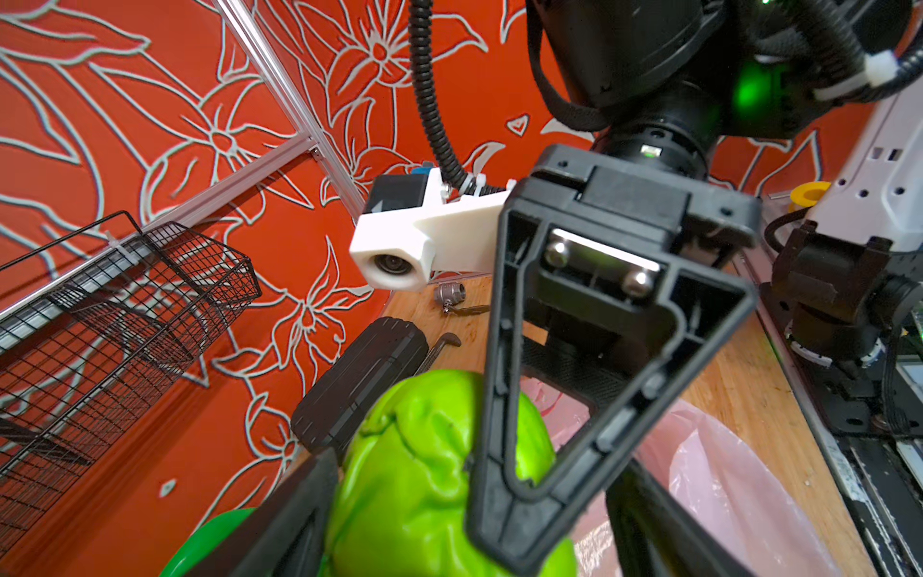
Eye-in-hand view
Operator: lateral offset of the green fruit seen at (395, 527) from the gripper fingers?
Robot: Left 16 mm
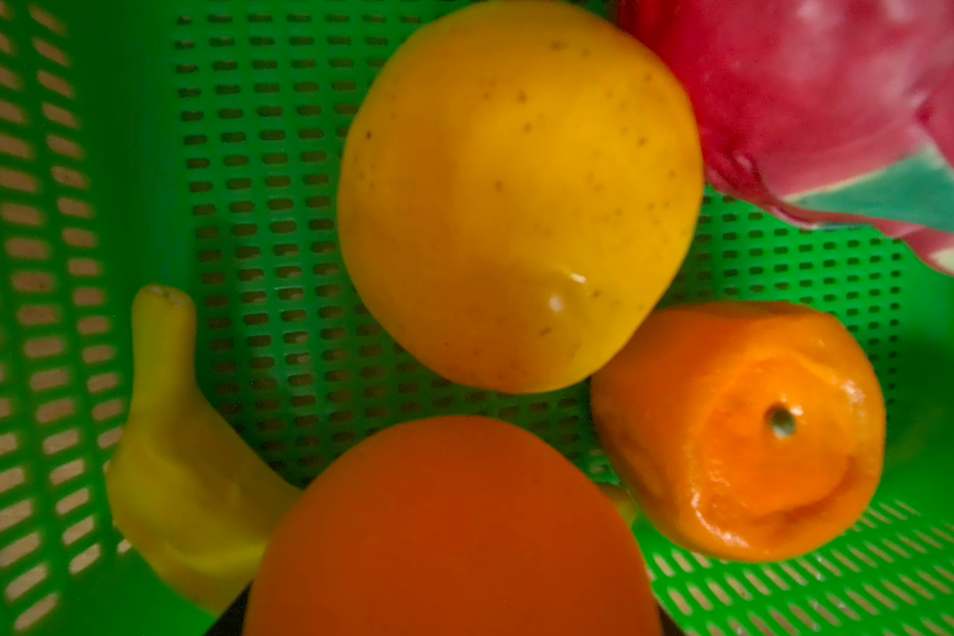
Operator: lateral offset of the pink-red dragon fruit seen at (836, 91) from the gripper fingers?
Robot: Right 75 mm
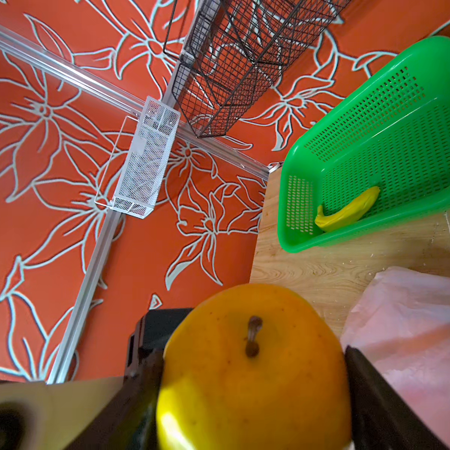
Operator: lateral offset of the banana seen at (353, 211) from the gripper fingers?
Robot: Right 191 mm
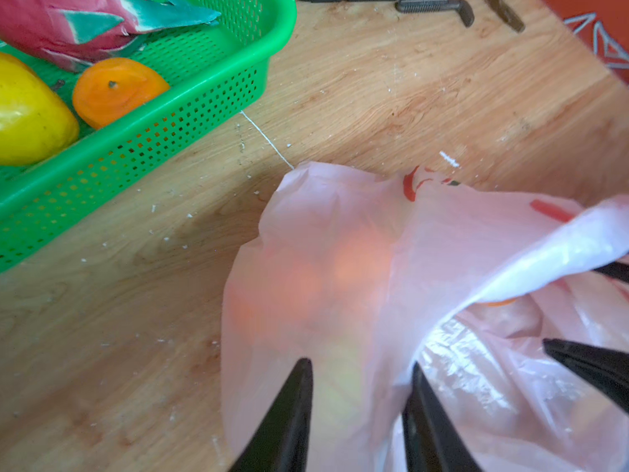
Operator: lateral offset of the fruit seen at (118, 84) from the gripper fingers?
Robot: Left 199 mm
